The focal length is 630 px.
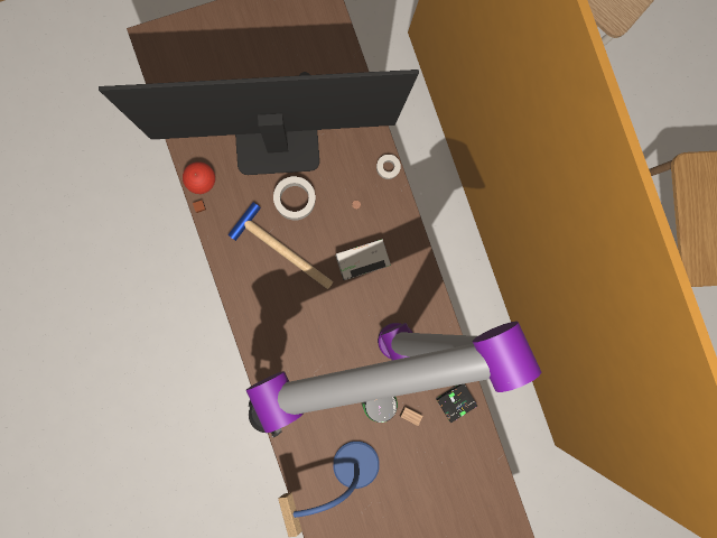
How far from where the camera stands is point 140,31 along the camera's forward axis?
168.8 centimetres

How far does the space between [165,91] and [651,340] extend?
46.05 inches

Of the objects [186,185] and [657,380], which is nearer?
[657,380]

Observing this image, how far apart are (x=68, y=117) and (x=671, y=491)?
2332 millimetres

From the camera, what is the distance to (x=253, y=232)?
5.460 ft

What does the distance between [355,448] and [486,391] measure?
922 millimetres

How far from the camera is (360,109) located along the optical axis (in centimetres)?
144.0

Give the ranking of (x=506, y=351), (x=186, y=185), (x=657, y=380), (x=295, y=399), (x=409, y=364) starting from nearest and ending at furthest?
1. (x=506, y=351)
2. (x=409, y=364)
3. (x=295, y=399)
4. (x=657, y=380)
5. (x=186, y=185)

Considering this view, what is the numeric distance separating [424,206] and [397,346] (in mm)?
1038

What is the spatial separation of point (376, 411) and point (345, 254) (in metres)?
0.406

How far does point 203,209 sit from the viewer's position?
1.660 meters

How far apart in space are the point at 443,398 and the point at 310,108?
822 millimetres

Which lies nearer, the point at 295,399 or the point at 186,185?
the point at 295,399

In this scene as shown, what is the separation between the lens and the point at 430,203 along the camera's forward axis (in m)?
2.450

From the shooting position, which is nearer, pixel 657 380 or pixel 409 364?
pixel 409 364

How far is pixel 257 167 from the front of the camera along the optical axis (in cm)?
168.3

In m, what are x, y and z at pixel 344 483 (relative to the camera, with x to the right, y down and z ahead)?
(-0.037, 0.564, 1.656)

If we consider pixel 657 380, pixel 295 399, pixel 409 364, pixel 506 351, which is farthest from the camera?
pixel 657 380

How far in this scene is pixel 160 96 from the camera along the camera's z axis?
4.103ft

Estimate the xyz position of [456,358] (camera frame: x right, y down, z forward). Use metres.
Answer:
(0.146, 0.133, 0.937)

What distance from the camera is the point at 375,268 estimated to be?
163.4cm

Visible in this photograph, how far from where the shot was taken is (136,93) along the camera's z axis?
4.003 feet

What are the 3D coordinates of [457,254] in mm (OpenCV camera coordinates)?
(386, -54, 2449)
